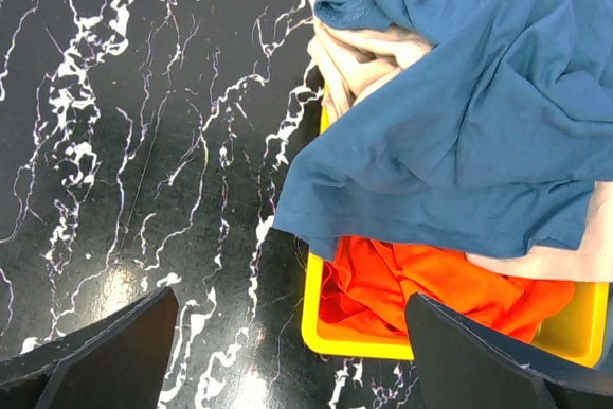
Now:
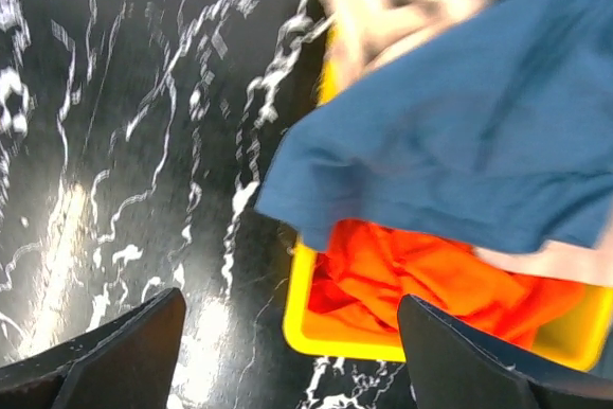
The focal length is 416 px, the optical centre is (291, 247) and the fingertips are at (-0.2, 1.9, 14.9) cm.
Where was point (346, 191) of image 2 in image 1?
[347, 210]
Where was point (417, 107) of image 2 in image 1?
[390, 130]
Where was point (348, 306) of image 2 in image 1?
[358, 314]
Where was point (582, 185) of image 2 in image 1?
[554, 193]
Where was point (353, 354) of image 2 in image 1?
[366, 353]
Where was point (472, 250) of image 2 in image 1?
[465, 257]
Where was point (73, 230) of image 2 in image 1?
[126, 262]
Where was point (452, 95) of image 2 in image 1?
[417, 119]
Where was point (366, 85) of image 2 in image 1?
[348, 117]
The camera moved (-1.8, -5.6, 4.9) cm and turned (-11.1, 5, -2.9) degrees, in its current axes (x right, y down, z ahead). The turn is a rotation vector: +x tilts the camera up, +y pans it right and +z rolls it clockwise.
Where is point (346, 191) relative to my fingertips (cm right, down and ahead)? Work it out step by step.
Match in image 1: (347, 210)
Lens distortion: small
Corrected for the turn = (347, 210) rotated by (11.1, -5, 2.9) degrees = (316, 129)
Shift in y = 129 - 191 = -62 px
Pixels from centre = 129 - 247 = -118 px
Depth = (focal length · move down - pixels from centre · move ahead) / shift = (416 · (-5.6) - (-118) · 4.9) / (-62) = (-2329.6 - (-578.2)) / (-62) = -1751.4 / (-62) = 28.2 cm
Right of the camera = (x - centre x) · depth / focal length = (346 - 291) · 28.2 / 416 = 3.7 cm
Down from the camera = (y - centre y) · depth / focal length = (191 - 247) · 28.2 / 416 = -3.8 cm
From the fingertips = (right, down, depth) - fingertips = (3.7, -3.8, 28.2) - (-0.2, 1.9, 14.9) = (3.9, -5.7, 13.3) cm
Between the fingers? no
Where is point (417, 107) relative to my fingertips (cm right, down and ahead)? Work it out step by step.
Match in image 1: (390, 130)
Lens distortion: small
Corrected for the turn = (390, 130) rotated by (11.1, -5, 2.9) degrees = (366, 45)
Shift in y = 45 - 107 = -62 px
Pixels from centre = 45 - 247 = -202 px
Depth = (focal length · move down - pixels from centre · move ahead) / shift = (416 · (-5.6) - (-202) · 4.9) / (-62) = (-2329.6 - (-989.8)) / (-62) = -1339.8 / (-62) = 21.6 cm
Right of the camera = (x - centre x) · depth / focal length = (417 - 291) · 21.6 / 416 = 6.5 cm
Down from the camera = (y - centre y) · depth / focal length = (107 - 247) · 21.6 / 416 = -7.3 cm
From the fingertips = (right, down, depth) - fingertips = (6.5, -7.3, 21.6) - (-0.2, 1.9, 14.9) = (6.7, -9.2, 6.7) cm
Between the fingers? no
